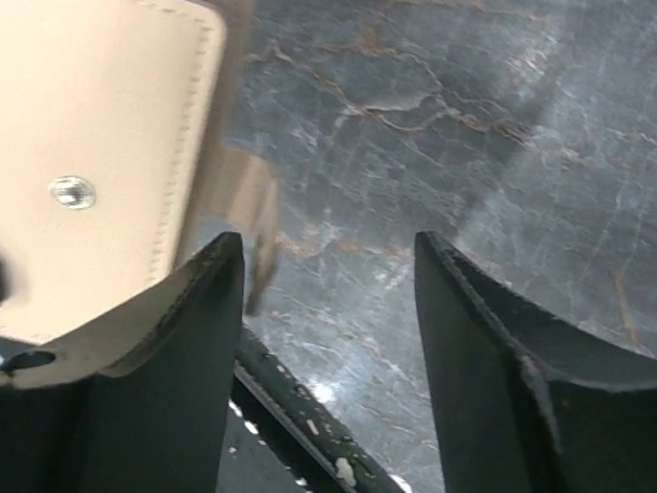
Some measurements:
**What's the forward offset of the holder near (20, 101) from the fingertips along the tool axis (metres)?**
0.012 m.

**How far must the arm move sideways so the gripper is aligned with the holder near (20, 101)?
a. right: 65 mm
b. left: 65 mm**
b. left: 65 mm

